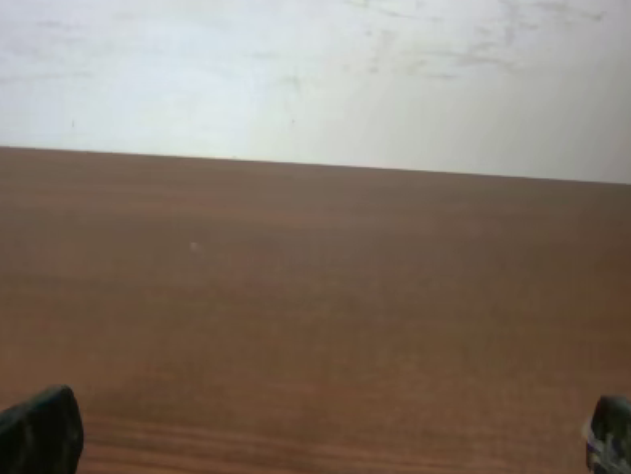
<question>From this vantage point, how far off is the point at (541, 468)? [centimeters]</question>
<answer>about 27.8 centimeters</answer>
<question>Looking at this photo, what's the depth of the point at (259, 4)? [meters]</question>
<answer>about 0.548 meters</answer>
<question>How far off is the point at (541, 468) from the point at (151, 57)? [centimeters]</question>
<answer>about 54.3 centimeters</answer>
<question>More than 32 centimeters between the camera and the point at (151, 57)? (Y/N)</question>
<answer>Y</answer>
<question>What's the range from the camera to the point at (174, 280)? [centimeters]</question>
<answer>about 42.3 centimeters</answer>
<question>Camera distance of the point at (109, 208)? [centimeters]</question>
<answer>about 52.3 centimeters</answer>
